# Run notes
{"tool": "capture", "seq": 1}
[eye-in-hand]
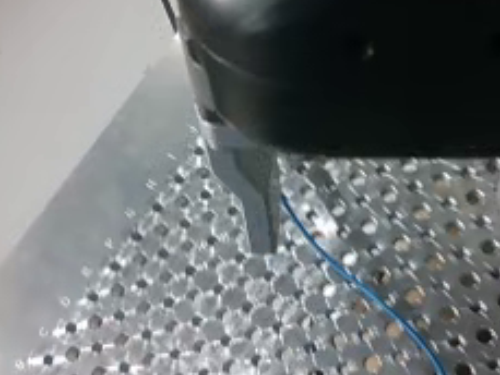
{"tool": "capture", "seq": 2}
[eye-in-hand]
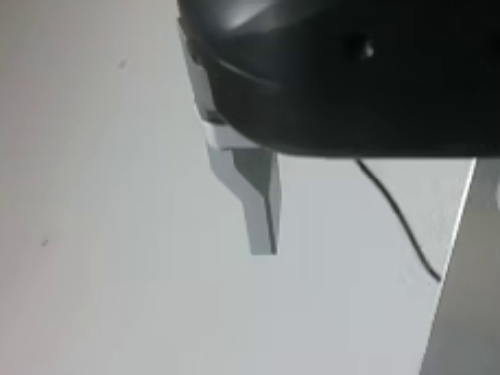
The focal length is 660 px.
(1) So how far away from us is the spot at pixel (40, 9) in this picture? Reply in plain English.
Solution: From the viewpoint of this photo, the spot at pixel (40, 9) is 61.1 inches away.
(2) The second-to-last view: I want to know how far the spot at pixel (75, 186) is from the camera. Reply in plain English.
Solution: From where the picture was taken, the spot at pixel (75, 186) is about 16.0 inches away.
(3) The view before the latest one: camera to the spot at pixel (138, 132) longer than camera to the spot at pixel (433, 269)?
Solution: yes
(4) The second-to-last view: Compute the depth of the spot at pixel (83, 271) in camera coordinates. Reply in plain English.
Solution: The spot at pixel (83, 271) appears at a camera distance of 15.2 inches.
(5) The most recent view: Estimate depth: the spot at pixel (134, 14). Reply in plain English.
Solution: The camera sees the spot at pixel (134, 14) at a depth of 56.9 inches.
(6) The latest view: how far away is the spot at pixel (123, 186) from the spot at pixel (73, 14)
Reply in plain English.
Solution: As the crow flies, the spot at pixel (73, 14) to the spot at pixel (123, 186) is 17.8 inches.
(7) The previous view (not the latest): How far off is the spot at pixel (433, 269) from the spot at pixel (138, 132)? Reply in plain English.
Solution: Straight-line distance, the spot at pixel (138, 132) to the spot at pixel (433, 269): 7.6 inches.
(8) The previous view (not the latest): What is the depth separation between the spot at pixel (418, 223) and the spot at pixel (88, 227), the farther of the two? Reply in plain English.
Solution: Relative to the spot at pixel (418, 223), the spot at pixel (88, 227) is further back by 2.4 inches.
